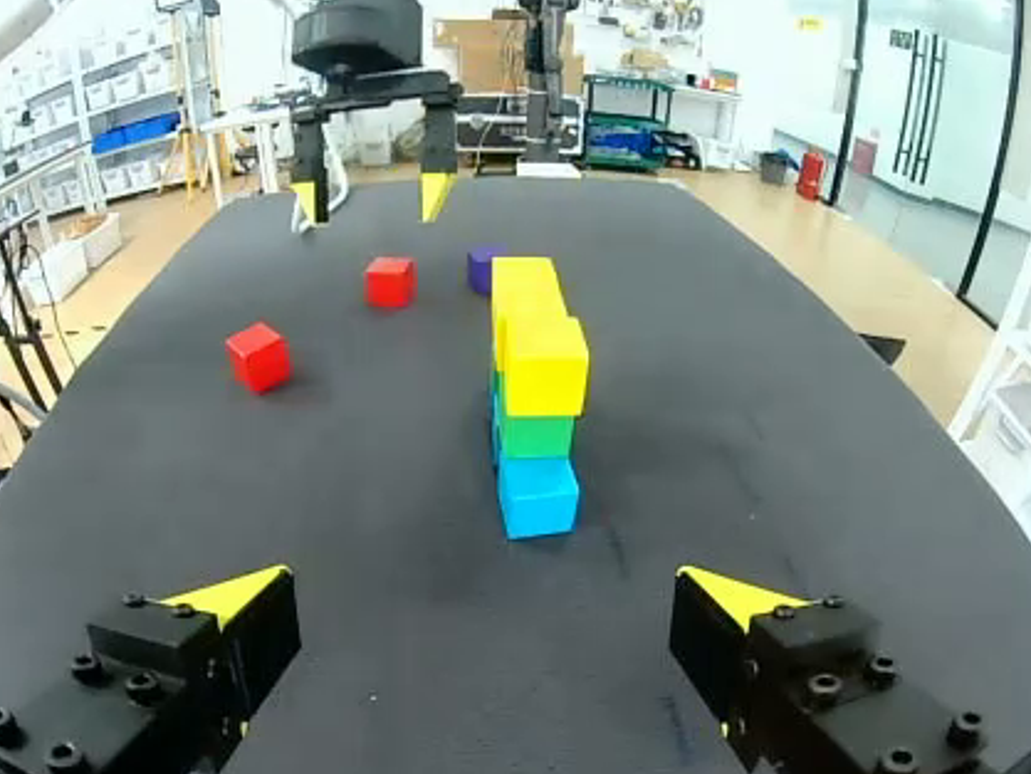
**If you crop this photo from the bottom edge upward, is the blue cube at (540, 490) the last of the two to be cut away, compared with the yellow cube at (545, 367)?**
No.

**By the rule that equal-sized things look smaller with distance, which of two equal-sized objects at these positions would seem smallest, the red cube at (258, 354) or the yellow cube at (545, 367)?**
The red cube.

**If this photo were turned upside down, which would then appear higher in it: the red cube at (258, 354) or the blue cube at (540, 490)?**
The blue cube.

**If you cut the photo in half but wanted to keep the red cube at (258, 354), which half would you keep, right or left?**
Left.

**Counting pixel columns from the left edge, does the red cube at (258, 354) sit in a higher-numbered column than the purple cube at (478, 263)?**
No.

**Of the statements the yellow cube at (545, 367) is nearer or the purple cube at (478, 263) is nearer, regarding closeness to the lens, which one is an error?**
The purple cube is nearer.

